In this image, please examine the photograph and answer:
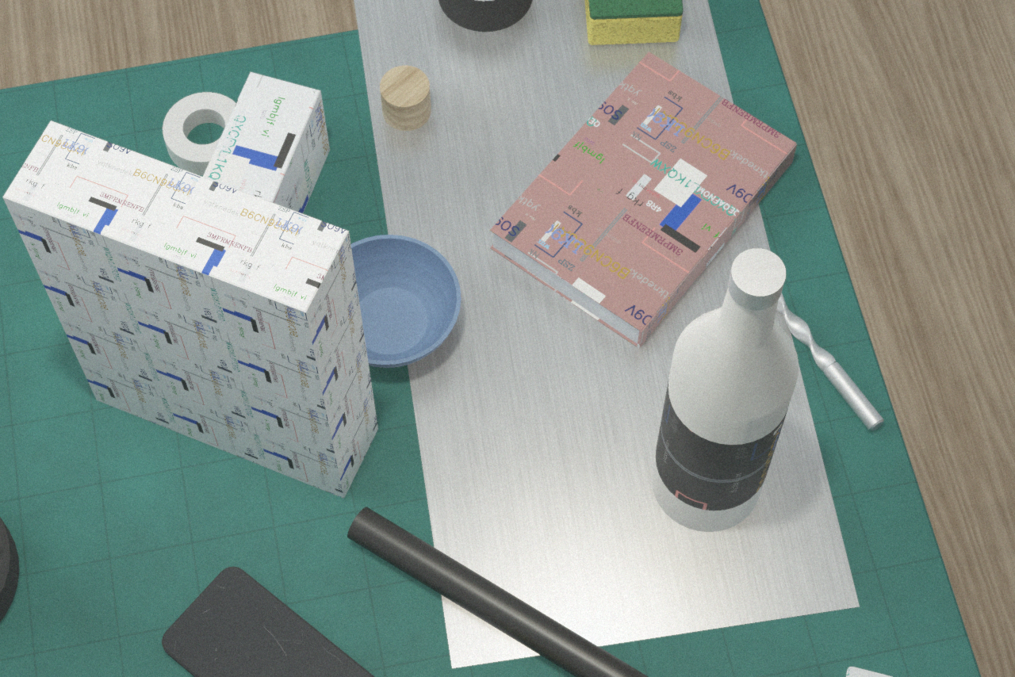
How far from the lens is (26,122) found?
4.711 ft

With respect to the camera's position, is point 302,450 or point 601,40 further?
point 601,40

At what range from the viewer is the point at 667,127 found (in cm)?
140.2

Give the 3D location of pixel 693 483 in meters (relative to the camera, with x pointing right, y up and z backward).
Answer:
(0.120, -0.094, -1.221)

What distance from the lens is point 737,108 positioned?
1.410 meters

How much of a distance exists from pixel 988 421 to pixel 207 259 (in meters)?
1.493

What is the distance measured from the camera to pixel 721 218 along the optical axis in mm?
1367

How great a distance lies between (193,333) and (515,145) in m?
0.373

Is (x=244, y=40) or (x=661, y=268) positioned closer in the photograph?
(x=661, y=268)

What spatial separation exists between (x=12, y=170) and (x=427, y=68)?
324 mm

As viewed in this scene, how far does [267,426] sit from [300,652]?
0.495 feet

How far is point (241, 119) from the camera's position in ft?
4.401

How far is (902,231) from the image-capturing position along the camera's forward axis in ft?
8.062

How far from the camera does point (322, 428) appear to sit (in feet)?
3.926

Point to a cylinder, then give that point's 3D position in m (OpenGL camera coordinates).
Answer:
[405,97], at (-0.076, 0.180, -1.407)

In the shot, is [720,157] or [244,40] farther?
[244,40]

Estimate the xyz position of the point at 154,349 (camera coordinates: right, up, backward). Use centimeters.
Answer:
(-22.4, -0.7, -119.6)

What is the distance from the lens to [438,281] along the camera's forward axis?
1350 millimetres
